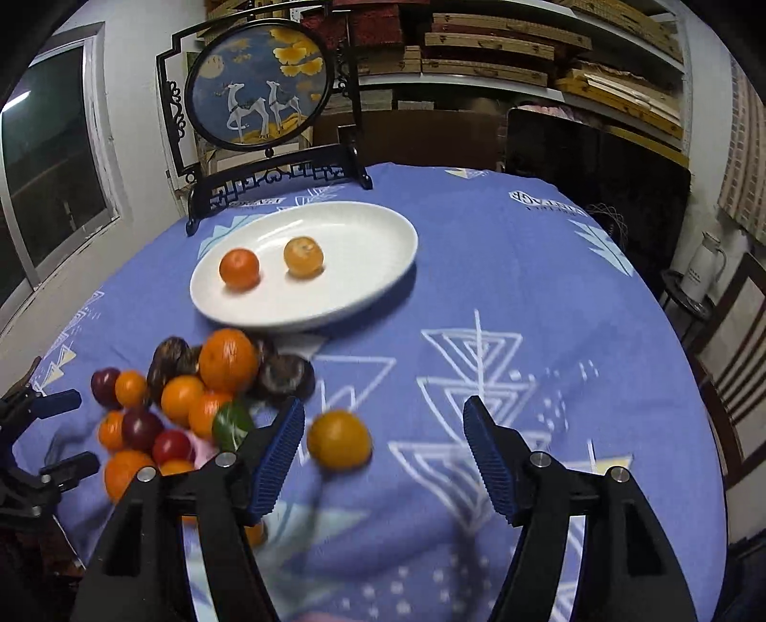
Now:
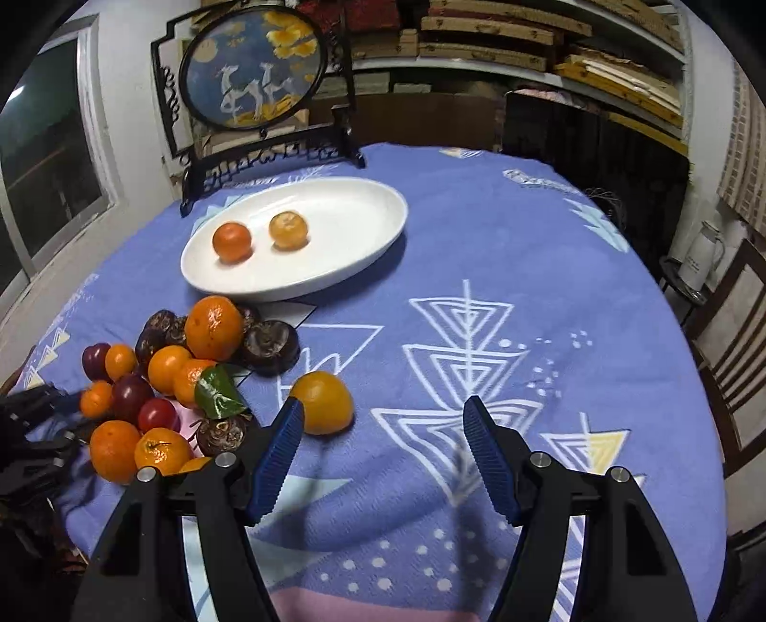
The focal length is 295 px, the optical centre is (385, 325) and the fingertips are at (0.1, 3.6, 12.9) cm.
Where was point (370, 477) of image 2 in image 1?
[387, 509]
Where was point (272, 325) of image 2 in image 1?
[287, 360]
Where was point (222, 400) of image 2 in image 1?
[240, 435]
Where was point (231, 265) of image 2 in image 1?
[240, 293]
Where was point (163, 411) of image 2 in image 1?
[178, 442]
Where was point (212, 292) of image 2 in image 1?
[223, 322]
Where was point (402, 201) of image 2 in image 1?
[412, 227]
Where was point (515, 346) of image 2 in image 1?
[526, 378]
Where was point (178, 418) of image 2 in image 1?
[193, 449]
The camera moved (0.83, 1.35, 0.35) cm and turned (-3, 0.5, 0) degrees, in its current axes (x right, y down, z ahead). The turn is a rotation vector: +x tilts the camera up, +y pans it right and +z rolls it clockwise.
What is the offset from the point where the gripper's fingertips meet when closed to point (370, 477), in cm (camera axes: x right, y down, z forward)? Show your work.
Match in image 1: (387, 509)
Lens distortion: too large to triangulate
Depth by eye ≈ 13.6 cm
Right of the camera ≈ -0.8 cm
Down from the camera ≈ 7.7 cm
From the fingertips = (right, down, depth) − fingertips = (-0.8, 7.7, 13.6) − (0.1, 3.6, 12.9) = (-0.9, 4.1, 0.7) cm
Between the fingers? no
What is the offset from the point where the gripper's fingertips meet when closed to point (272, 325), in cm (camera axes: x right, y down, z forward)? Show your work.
Match in image 1: (287, 360)
Lens distortion: small
Corrected for the turn = (287, 360) rotated by (3, -0.5, 0) degrees = (285, 344)
Shift in y = 344 − 325 = 19 px
Pixels from centre = 344 − 325 = 19 px
Depth = (focal length × move down − pixels from centre × move ahead) ÷ shift = (295 × 1.35 − 19 × 0.35) ÷ 19 = (398.25 − 6.65) ÷ 19 = 391.6 ÷ 19 = 20.6 cm
Right of the camera ≈ -8.3 cm
Down from the camera ≈ 0.0 cm
From the fingertips = (right, down, depth) − fingertips = (-8.3, 0.0, 20.6) − (0.1, 3.6, 12.9) = (-8.4, -3.6, 7.7) cm
Between the fingers? no
